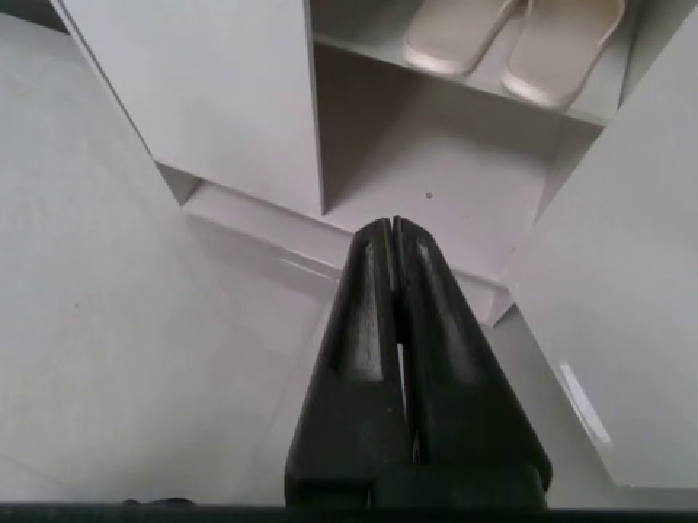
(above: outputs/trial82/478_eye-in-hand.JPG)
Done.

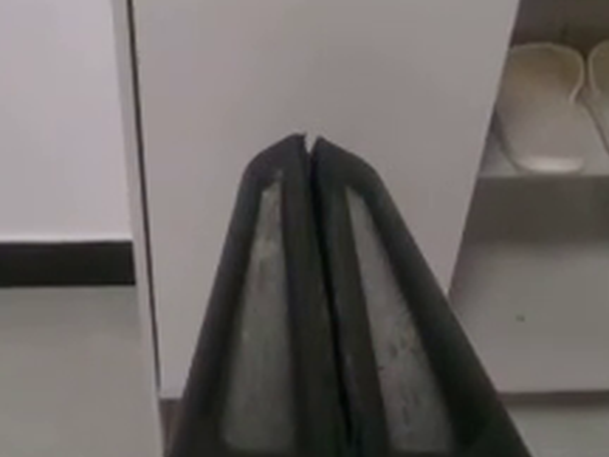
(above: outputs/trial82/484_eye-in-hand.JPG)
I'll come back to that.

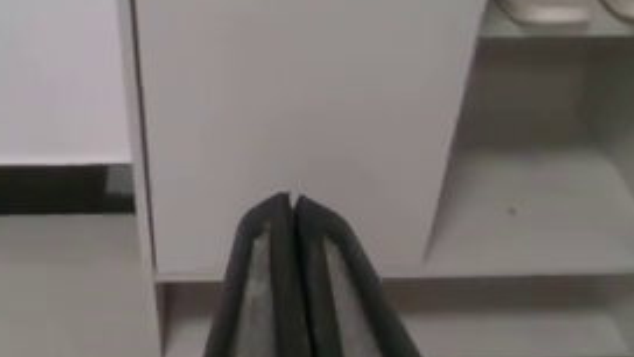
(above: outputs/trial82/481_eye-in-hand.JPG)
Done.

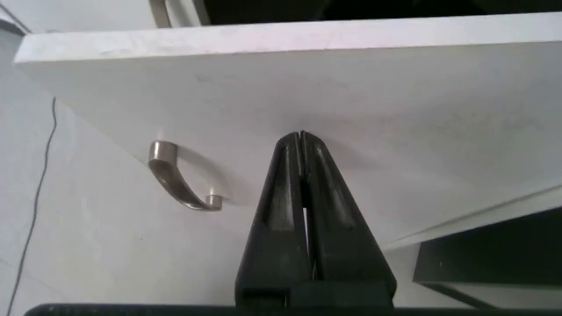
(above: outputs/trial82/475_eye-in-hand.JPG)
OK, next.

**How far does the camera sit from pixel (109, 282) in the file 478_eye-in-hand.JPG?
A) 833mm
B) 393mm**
A)

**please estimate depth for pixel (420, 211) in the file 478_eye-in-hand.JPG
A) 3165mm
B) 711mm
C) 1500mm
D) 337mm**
B)

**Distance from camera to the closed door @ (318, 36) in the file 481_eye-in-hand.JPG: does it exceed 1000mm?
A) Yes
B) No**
B)

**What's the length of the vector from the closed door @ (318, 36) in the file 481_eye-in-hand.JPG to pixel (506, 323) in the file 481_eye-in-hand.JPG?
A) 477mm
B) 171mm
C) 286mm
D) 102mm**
A)

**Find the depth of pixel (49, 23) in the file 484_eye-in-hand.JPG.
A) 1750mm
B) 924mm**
B)

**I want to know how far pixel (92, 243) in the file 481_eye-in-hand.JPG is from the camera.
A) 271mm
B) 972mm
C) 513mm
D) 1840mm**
B)

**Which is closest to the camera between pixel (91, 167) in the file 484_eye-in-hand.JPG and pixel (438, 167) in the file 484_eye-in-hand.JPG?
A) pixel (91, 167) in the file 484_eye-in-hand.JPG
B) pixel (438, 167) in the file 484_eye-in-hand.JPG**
B)

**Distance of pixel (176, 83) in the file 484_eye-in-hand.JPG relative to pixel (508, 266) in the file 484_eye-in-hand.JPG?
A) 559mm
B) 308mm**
A)

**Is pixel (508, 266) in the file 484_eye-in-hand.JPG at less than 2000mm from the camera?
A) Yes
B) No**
A)

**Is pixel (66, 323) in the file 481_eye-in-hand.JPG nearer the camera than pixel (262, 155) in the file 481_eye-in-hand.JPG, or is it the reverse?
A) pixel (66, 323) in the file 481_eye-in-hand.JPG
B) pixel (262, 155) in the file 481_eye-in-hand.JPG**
B)

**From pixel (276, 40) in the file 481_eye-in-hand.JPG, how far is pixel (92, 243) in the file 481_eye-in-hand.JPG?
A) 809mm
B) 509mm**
B)

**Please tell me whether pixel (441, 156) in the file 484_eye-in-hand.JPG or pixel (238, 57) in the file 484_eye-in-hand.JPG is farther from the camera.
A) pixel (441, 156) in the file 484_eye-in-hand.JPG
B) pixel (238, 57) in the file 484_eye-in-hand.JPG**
A)

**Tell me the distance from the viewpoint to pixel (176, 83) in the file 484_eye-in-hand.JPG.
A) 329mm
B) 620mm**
B)

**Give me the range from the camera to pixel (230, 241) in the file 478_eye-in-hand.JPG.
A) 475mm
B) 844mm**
B)

